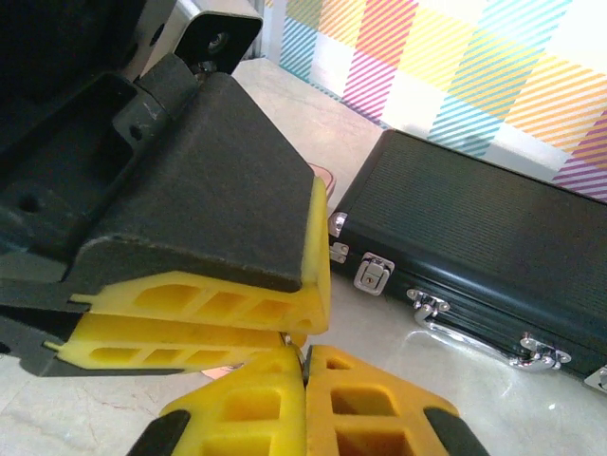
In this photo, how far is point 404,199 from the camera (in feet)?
1.124

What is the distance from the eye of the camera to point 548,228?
1.131ft

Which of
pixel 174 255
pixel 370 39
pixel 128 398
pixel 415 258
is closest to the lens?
pixel 174 255

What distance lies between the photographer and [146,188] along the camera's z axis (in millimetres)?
64

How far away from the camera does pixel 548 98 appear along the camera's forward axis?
0.431 metres

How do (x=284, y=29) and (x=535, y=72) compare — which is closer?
(x=535, y=72)

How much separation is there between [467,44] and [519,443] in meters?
0.446

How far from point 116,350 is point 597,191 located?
0.526 m

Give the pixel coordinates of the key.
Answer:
[303, 359]

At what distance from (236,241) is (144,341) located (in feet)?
0.104

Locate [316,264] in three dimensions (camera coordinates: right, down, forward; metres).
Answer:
(0.004, 0.008, 0.082)

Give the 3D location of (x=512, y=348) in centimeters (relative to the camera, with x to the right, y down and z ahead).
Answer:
(17.4, 9.6, 30.0)

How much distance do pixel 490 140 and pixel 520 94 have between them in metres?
0.065

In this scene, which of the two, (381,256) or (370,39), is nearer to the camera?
(381,256)

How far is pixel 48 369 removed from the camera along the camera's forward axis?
8.0cm

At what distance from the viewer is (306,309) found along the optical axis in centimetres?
8.4

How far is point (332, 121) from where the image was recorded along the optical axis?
1.900ft

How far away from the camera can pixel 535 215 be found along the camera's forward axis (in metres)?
0.357
